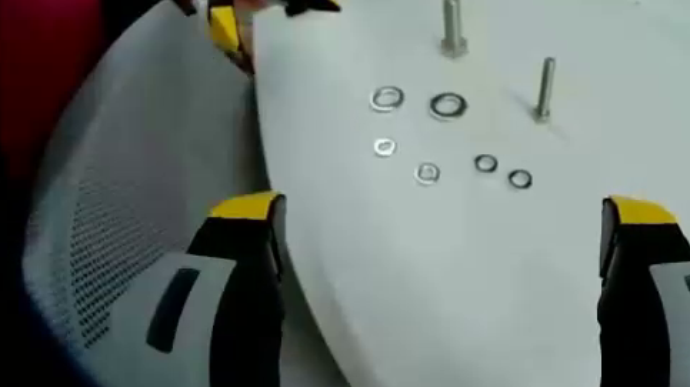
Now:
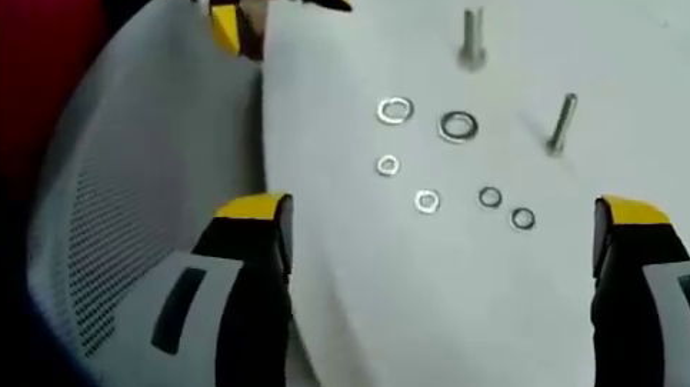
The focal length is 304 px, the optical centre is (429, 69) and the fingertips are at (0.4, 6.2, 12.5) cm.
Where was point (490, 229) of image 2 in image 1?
[488, 192]
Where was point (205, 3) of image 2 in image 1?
[203, 6]
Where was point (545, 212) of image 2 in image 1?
[540, 172]
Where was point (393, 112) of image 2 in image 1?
[384, 100]
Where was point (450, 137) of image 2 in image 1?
[441, 116]
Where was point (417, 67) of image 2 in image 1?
[403, 60]
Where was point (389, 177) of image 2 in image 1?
[385, 158]
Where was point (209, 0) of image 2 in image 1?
[207, 3]
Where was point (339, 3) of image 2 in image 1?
[328, 4]
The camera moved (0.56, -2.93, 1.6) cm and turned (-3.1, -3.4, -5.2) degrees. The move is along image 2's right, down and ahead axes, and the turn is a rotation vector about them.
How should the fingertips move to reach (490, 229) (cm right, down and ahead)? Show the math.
Match in image 1: (488, 192)
Lens distortion: too large to triangulate
Depth by eye ≈ 18.6 cm
Right of the camera ≈ 4.2 cm
Down from the camera ≈ 11.0 cm
From the fingertips = (right, down, depth) − fingertips = (4.2, 11.0, 18.6) − (0.4, 6.2, 12.5) = (3.8, 4.8, 6.1) cm
Between the fingers? no
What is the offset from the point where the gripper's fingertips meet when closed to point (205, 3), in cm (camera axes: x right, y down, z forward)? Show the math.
Match in image 1: (203, 6)
Lens distortion: too large to triangulate
Depth by eye ≈ 20.2 cm
Right of the camera ≈ -19.0 cm
Down from the camera ≈ -5.6 cm
From the fingertips = (right, down, depth) − fingertips = (-19.0, -5.6, 20.2) − (0.4, 6.2, 12.5) = (-19.4, -11.8, 7.7) cm
Between the fingers? no
